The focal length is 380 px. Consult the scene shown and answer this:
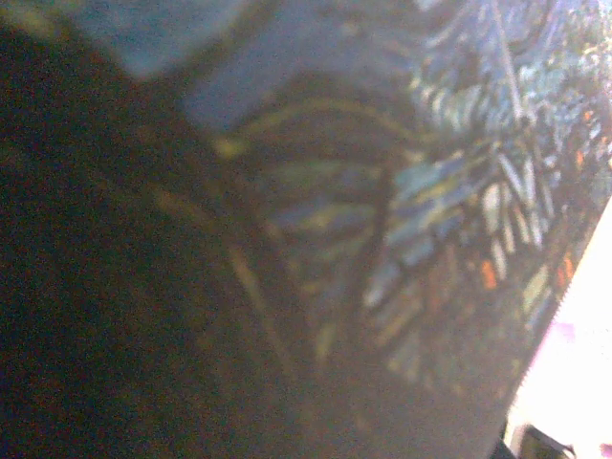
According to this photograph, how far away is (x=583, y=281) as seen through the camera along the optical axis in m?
0.686

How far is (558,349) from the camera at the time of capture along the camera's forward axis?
0.666 meters

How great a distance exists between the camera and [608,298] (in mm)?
664

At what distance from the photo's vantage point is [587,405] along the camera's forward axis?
627 mm

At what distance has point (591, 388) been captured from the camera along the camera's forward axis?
0.632m

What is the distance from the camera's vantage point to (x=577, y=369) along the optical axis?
64.8cm

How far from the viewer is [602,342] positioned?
647 mm

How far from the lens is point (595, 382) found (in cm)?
63.3

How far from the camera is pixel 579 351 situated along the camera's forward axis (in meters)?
0.655
